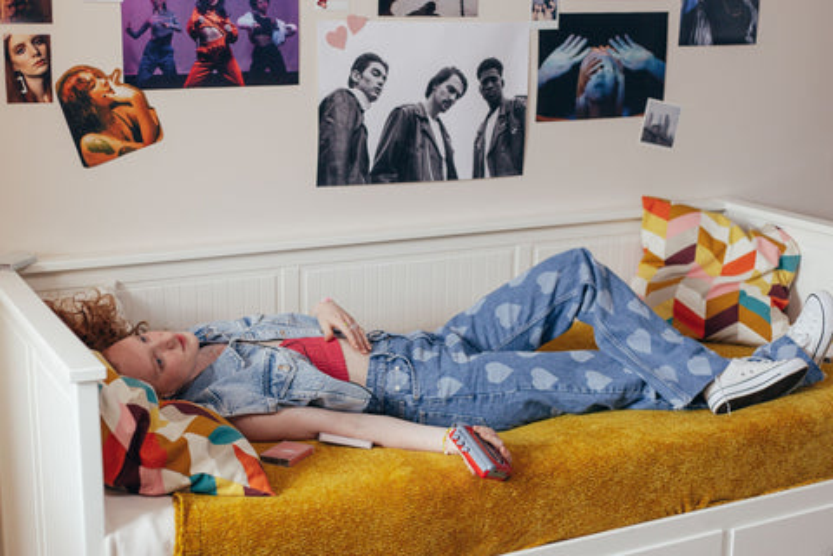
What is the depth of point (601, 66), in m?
2.730
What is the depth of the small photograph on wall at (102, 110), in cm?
216.4
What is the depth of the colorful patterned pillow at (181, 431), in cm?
167.5
